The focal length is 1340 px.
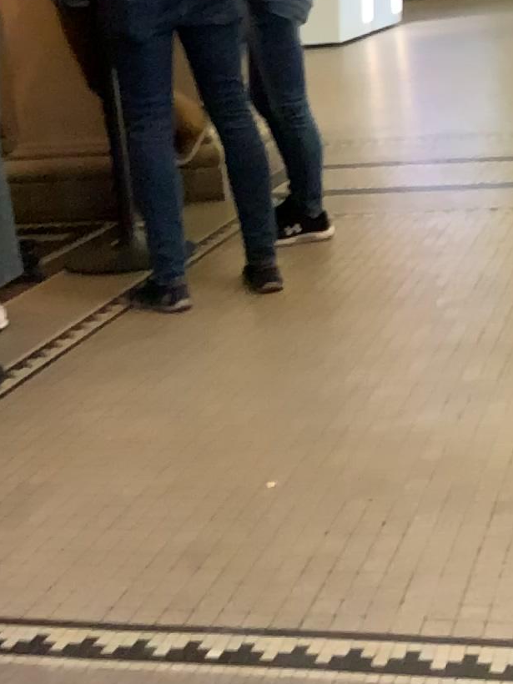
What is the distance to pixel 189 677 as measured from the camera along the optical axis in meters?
1.88

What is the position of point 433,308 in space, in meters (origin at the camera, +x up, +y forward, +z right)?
(0.09, 3.47, 0.46)

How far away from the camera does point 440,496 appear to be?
2.35 meters

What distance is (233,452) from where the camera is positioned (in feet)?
8.78

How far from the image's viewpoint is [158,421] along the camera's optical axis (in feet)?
9.53

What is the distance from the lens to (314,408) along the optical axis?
286cm

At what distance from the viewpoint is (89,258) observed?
175 inches

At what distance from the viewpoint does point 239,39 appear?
383 centimetres

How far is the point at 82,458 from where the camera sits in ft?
9.00

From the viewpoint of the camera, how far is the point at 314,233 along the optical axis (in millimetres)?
4454
